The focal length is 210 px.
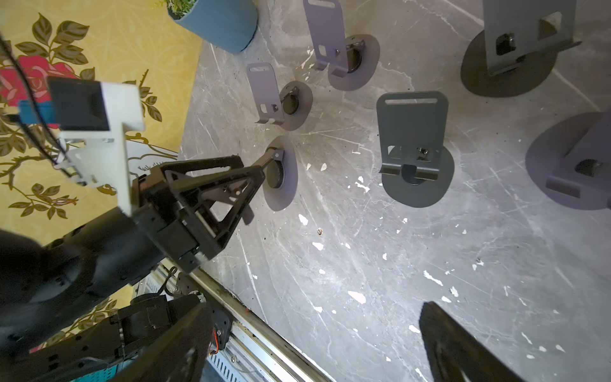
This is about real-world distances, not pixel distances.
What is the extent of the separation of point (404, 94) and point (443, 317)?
16.4 centimetres

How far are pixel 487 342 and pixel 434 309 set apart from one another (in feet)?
0.760

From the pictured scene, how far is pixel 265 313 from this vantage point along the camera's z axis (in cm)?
39.2

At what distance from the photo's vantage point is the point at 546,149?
0.727 ft

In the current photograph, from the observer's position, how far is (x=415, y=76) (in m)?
0.292

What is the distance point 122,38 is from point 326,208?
604 millimetres

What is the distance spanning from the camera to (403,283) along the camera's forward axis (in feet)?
0.920

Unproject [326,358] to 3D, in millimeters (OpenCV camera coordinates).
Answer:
(22, 234, 325)

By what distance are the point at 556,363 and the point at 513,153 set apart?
19.8 centimetres

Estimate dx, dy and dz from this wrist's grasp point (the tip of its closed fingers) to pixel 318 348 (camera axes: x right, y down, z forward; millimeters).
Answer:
(9, 175, 239)

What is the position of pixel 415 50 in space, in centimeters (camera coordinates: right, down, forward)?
(14.2, -18.1, 29.5)

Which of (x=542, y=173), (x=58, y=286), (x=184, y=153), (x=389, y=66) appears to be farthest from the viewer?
(x=184, y=153)

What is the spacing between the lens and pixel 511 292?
227 mm

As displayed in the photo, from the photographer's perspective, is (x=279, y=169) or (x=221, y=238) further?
(x=279, y=169)

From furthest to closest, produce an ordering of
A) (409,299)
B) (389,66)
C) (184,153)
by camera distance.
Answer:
(184,153), (389,66), (409,299)

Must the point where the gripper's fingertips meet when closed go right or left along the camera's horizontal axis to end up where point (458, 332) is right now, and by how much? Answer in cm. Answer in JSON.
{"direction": "right", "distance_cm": 5.1}

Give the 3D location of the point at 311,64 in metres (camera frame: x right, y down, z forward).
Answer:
(-0.001, -0.212, 0.381)

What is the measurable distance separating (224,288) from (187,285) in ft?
0.337

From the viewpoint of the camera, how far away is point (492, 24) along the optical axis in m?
0.192

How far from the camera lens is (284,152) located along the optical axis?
397mm

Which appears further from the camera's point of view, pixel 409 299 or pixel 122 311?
pixel 122 311

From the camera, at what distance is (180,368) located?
3.16 inches

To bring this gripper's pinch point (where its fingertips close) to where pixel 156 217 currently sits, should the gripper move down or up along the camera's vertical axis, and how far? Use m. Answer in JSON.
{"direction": "up", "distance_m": 0.033}

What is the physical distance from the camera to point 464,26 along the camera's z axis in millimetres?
268

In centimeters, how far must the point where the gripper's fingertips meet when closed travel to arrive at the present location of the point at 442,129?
17.7

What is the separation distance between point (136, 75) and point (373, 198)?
0.637m

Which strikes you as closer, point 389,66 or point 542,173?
point 542,173
